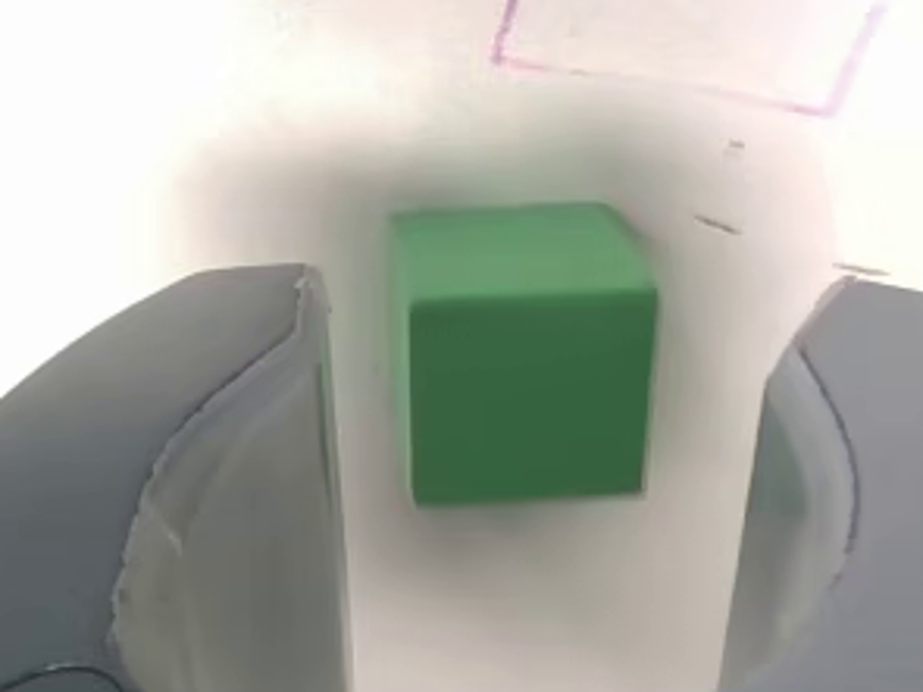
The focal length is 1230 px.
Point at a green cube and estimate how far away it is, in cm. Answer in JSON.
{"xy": [524, 308], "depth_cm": 19.2}
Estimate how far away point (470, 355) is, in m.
0.196
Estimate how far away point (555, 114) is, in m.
0.218
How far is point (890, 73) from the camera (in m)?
0.215
